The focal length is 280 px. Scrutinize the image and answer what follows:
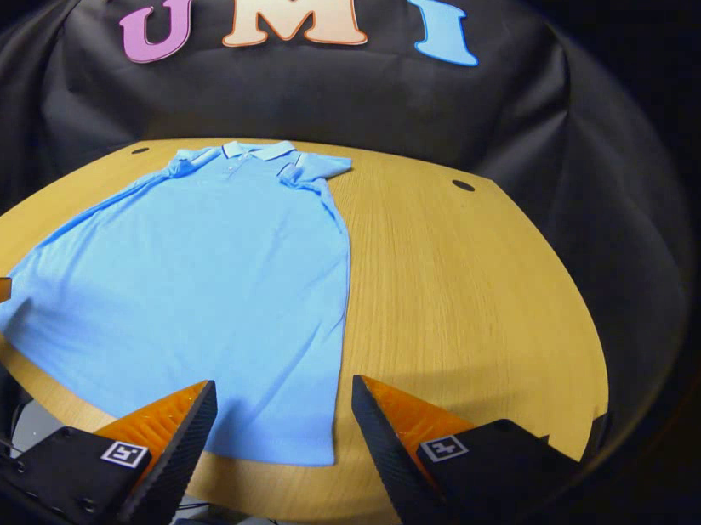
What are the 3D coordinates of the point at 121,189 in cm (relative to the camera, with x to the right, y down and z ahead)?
(-40.1, -16.0, 34.5)

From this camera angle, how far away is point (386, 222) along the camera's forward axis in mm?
367

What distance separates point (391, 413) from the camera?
0.106 m

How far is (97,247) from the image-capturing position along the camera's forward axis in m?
0.223

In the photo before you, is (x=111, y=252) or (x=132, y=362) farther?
(x=111, y=252)

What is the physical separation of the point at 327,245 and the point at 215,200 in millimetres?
188

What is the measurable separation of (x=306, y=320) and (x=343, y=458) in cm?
12.8

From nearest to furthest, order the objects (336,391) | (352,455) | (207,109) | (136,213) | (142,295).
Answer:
(352,455), (336,391), (142,295), (136,213), (207,109)

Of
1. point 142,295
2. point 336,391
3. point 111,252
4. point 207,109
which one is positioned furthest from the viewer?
point 207,109

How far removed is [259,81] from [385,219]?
1.755 feet

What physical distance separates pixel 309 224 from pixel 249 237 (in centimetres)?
7.7

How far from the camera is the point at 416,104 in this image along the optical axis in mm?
570

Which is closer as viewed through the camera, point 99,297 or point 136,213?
point 99,297

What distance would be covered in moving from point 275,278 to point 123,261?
0.577 feet

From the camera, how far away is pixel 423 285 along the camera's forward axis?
27.9 centimetres

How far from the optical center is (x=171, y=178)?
0.382 metres

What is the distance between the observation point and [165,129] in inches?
23.19

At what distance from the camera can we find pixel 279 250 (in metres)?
0.281

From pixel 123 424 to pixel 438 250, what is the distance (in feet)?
1.163

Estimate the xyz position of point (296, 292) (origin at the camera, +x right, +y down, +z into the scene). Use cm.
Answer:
(-4.8, 3.1, 24.0)

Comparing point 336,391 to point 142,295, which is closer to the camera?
point 336,391

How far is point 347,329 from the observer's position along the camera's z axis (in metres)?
0.219

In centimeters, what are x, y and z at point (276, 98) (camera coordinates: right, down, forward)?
(-15.6, -47.5, 55.7)
